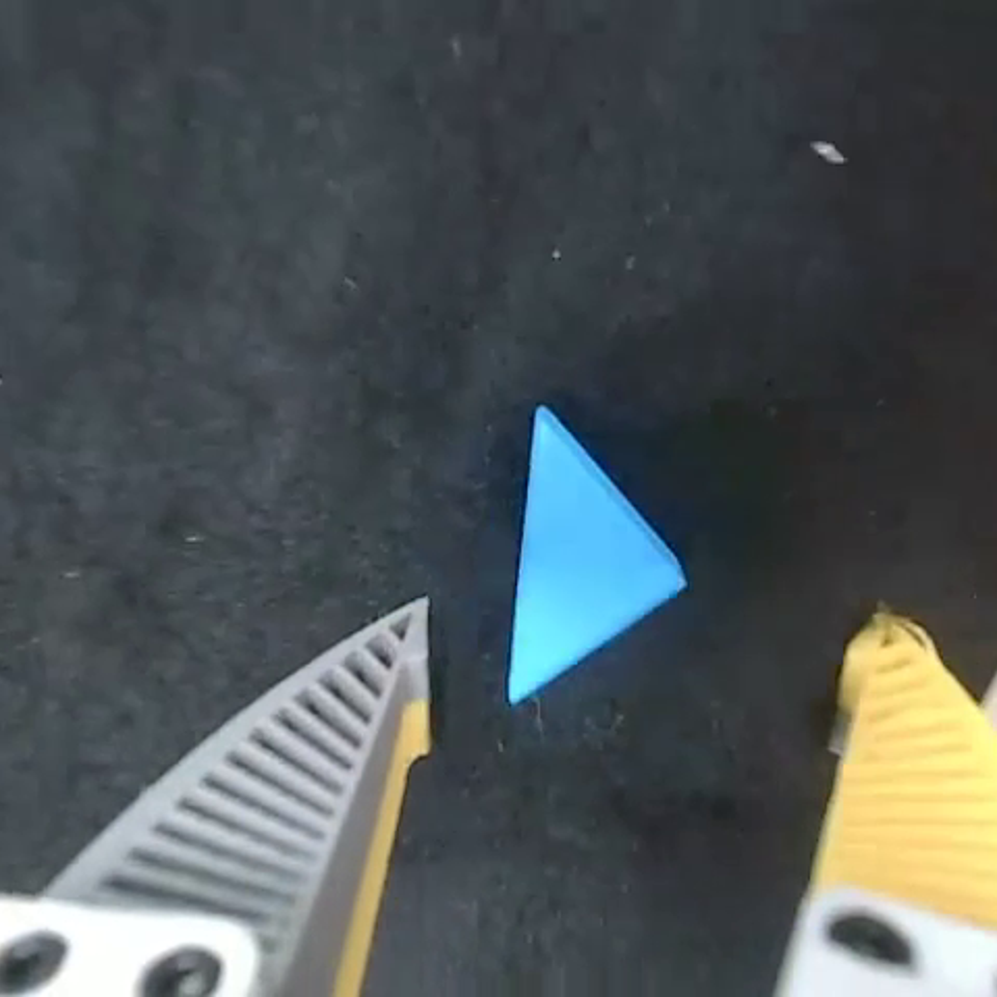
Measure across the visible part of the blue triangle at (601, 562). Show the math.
Physical span ≈ 2.4 cm
Opposite edges: (520, 554), (681, 570)
Span in pixels = √((681 − 520)² + (570 − 554)²) = 162 px
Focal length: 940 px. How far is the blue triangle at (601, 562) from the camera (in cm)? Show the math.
Distance = focal length × physical span ÷ span in pixels = 940 × 2.4 ÷ 162 = 13.9 cm
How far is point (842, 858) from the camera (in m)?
0.084
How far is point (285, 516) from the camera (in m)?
0.141
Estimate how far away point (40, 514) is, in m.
0.141
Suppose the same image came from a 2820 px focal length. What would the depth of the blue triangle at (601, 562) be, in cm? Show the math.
Distance = focal length × physical span ÷ span in pixels = 2820 × 2.4 ÷ 162 = 41.8 cm
